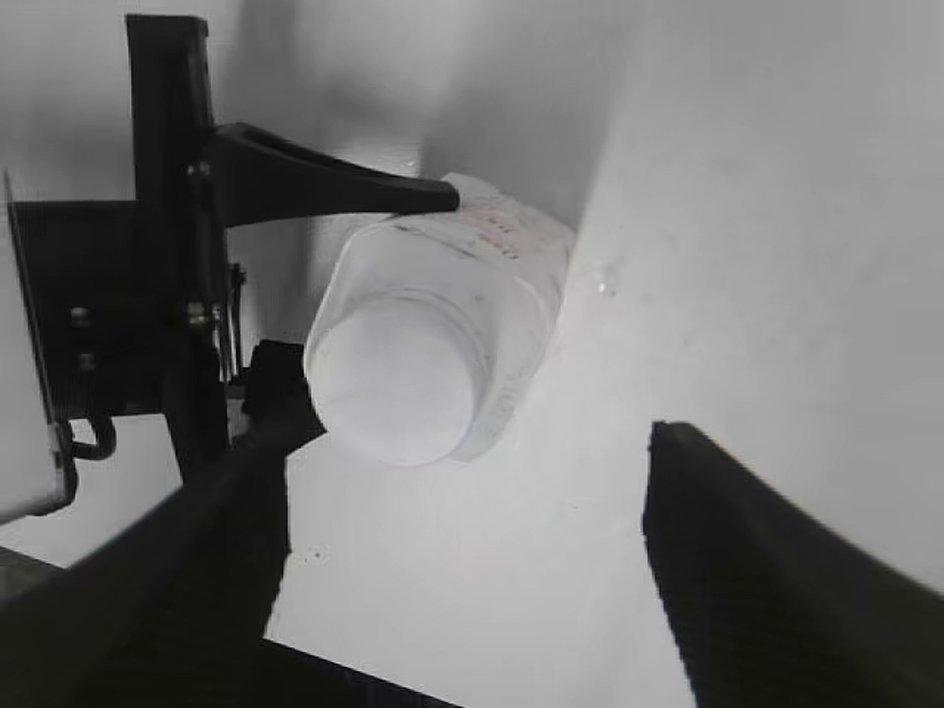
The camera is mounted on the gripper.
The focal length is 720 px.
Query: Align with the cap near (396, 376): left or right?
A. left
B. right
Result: A
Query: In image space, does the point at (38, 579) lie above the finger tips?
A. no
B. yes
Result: A
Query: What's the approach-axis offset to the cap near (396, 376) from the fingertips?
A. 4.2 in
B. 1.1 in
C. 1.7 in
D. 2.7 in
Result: C
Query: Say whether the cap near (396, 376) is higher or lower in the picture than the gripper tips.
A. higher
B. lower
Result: A
